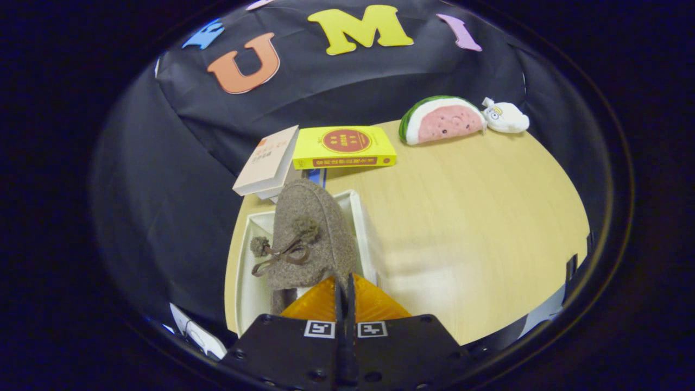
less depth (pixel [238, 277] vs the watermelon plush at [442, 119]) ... pixel [238, 277]
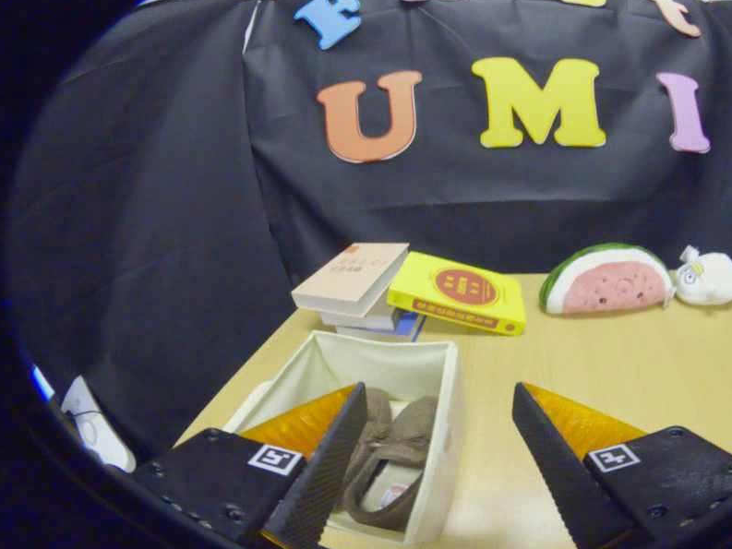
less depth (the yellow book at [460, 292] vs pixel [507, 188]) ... yellow book at [460, 292]
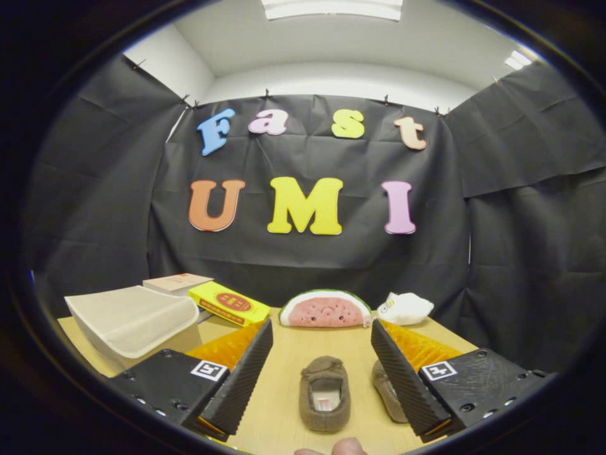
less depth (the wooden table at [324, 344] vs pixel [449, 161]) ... wooden table at [324, 344]
